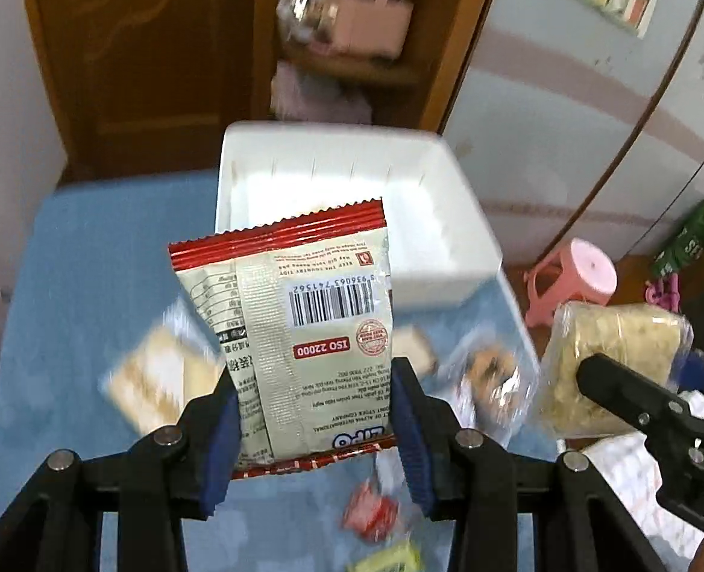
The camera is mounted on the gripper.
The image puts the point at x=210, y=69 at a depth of 1.143 m.
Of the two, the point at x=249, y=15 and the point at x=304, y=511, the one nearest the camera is the point at x=304, y=511.
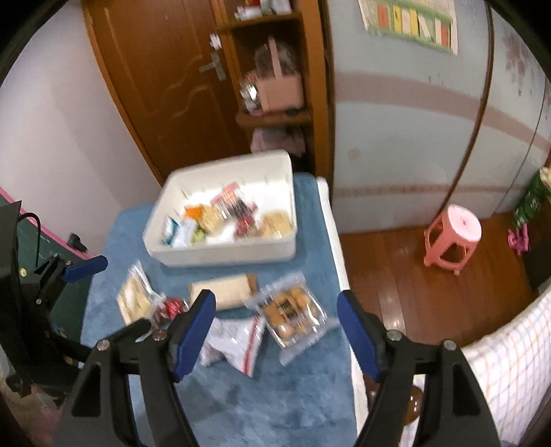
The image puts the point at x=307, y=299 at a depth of 0.315 m.
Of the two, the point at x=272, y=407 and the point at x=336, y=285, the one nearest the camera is the point at x=272, y=407.
